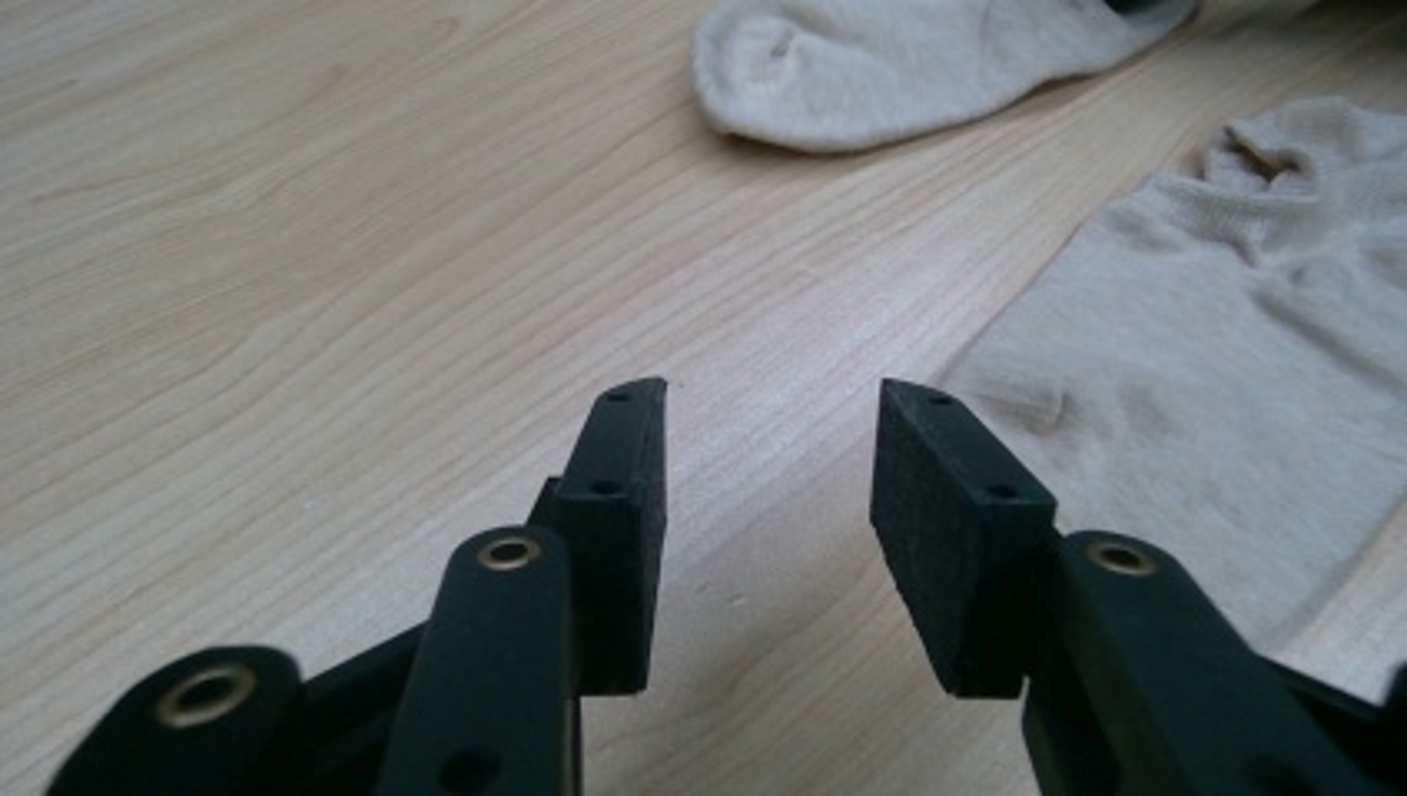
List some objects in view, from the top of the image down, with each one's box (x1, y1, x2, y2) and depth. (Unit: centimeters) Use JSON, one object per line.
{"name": "beige sock", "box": [694, 0, 1195, 153], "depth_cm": 22.1}
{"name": "beige sock", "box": [946, 100, 1407, 643], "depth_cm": 15.8}

